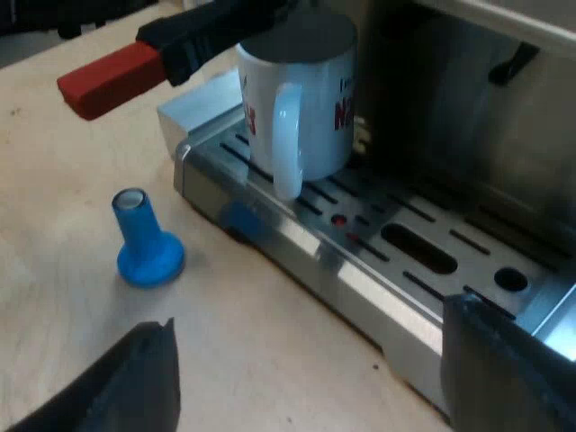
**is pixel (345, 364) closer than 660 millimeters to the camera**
yes

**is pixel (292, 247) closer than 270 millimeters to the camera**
no

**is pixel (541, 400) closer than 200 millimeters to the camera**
yes

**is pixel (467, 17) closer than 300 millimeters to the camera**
yes

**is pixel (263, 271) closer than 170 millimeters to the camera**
no

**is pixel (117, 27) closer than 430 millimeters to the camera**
no

